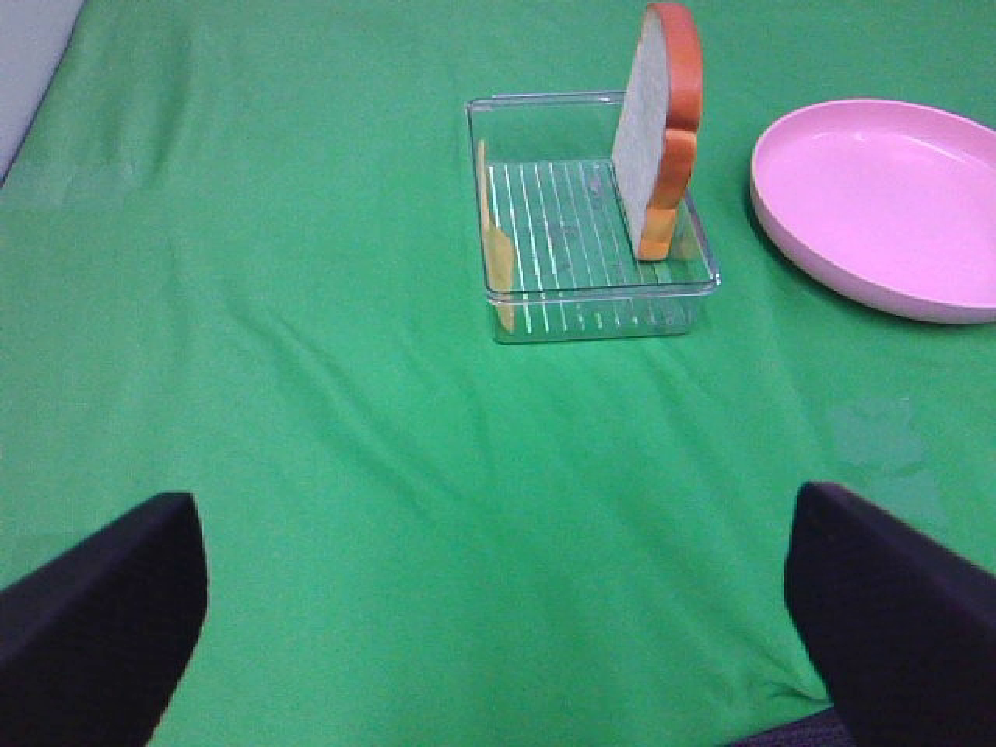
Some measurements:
**Question:** Determine the displacement, expressed in the gripper frame, that brings the fingertips to the bread slice. Tell me briefly.
**Answer:** It's 0.099 m to the right, 0.018 m up and 0.358 m forward.

